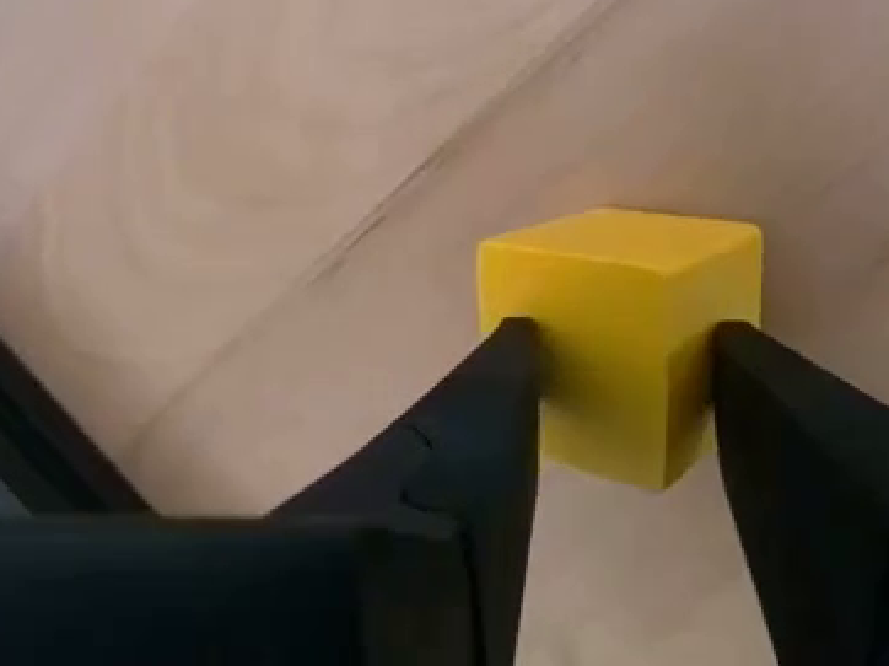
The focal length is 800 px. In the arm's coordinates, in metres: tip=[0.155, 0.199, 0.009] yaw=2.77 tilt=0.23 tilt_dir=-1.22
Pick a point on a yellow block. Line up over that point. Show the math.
Yellow block: at (629, 281)
Spot straight below the gripper: (625, 370)
Offset right in the picture ≈ 0.001 m
Offset up in the picture ≈ 0.017 m
Picture right, in the arm's axes = (cos(yaw), sin(yaw)) = (cos(2.77), sin(2.77)) = (-0.932, 0.363)
Picture up, in the arm's axes = (-sin(yaw), cos(yaw)) = (-0.363, -0.932)
Move = offset right * picture right + offset up * picture up = 0.001 * (-0.932, 0.363) + 0.017 * (-0.363, -0.932) = (-0.007, -0.015) m
Target = tip + move = (0.155, 0.199) + (-0.007, -0.015) = (0.148, 0.184) m
Distance to move = sqrt((-0.007)^2 + (-0.015)^2) = 0.017 m
Lined up already (within 0.02 m)? 0.017 < 0.02, so yes
